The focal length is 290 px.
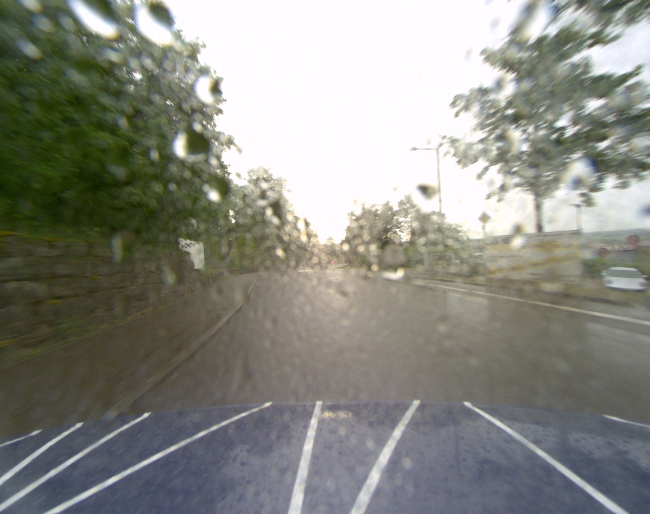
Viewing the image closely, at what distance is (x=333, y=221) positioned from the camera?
49582mm

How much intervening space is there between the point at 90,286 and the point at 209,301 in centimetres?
450

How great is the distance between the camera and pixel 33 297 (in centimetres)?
516

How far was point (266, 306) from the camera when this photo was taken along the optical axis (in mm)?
10099

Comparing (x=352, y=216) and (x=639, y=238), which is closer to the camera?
(x=639, y=238)

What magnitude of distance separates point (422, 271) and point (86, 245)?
78.5 feet

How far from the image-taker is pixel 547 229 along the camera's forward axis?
1115 centimetres

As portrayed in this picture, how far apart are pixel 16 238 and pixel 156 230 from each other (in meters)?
6.12

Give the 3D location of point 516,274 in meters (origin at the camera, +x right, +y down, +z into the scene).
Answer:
(7.36, 0.68, 11.20)

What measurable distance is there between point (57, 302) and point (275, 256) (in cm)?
5912

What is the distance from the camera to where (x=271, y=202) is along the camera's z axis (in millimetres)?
72484

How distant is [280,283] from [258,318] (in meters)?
10.9

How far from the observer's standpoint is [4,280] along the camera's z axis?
15.6 feet

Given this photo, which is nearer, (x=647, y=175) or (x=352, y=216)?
(x=647, y=175)

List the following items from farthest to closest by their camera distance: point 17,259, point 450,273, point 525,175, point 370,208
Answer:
1. point 370,208
2. point 450,273
3. point 525,175
4. point 17,259

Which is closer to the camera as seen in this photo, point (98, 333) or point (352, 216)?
point (98, 333)

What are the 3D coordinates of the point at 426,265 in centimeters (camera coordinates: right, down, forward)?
(942, 83, 2700)

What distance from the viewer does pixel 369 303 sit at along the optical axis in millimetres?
9492

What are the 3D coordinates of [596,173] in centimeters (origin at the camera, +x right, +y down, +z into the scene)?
(949, -290, 1023)

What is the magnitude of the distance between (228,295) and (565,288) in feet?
40.6

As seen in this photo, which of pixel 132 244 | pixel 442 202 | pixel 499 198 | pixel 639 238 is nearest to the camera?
pixel 132 244

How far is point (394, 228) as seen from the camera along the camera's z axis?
78171 mm

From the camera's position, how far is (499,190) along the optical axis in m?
13.7
